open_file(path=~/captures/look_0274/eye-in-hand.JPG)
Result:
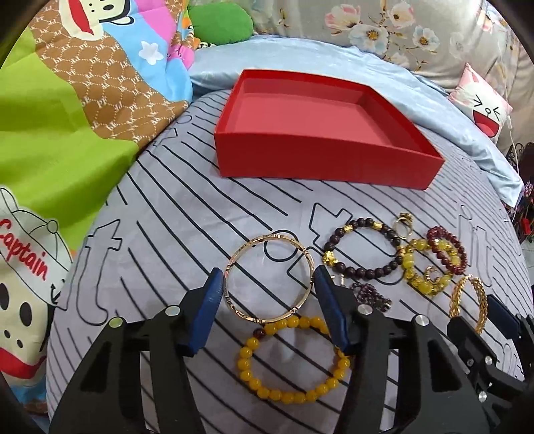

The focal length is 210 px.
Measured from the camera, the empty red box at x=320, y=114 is 286 millimetres away.
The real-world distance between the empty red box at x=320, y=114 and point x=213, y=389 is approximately 351 millimetres.
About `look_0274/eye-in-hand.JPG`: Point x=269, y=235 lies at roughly 152 millimetres from the camera.
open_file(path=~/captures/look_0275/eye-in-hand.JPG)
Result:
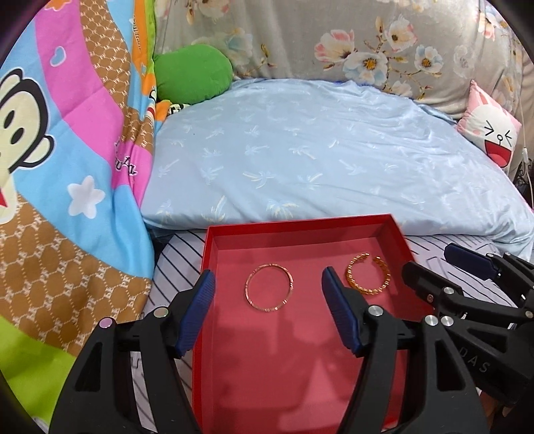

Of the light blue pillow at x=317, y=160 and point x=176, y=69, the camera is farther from point x=176, y=69.
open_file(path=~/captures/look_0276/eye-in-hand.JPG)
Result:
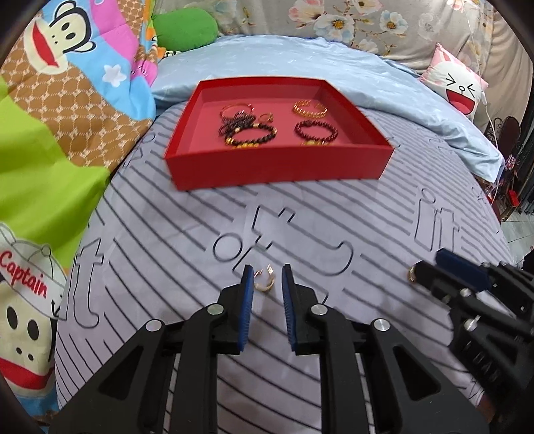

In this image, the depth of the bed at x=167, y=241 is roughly 172 millimetres.
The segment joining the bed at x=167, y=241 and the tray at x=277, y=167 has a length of 126 millimetres.
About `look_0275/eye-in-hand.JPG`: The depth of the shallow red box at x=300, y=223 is 240 millimetres.
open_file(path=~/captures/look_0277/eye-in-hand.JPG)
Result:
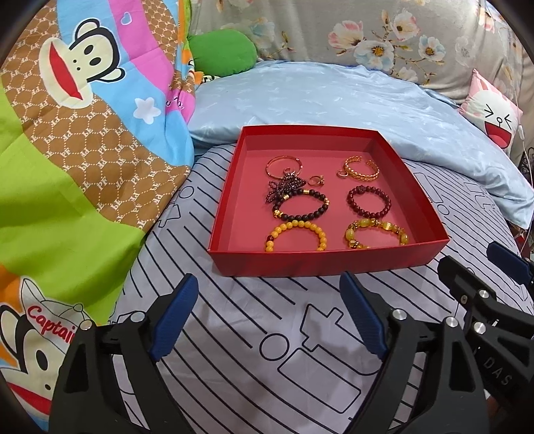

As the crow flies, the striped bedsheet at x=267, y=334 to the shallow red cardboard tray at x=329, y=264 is 83 millimetres.
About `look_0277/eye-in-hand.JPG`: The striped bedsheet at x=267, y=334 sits 160 millimetres from the camera.
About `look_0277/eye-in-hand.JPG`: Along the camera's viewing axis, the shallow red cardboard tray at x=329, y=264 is 172 millimetres out.
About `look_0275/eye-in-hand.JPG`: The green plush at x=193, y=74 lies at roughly 589 millimetres from the camera.
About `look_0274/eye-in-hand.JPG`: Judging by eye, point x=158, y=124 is 229 millimetres from the camera.
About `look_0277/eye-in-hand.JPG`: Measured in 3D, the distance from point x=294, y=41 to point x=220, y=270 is 1075 millimetres.
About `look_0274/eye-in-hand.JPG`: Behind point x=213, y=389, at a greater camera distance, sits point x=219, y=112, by 190 millimetres.
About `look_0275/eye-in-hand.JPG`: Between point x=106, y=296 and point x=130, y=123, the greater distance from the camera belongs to point x=130, y=123.
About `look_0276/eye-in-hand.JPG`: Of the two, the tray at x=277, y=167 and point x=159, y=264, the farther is the tray at x=277, y=167.
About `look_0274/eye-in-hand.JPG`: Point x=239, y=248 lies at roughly 146 millimetres from the camera.
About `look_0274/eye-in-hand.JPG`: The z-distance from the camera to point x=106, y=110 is 179 millimetres.
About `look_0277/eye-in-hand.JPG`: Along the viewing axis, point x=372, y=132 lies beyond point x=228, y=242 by 82 millimetres.
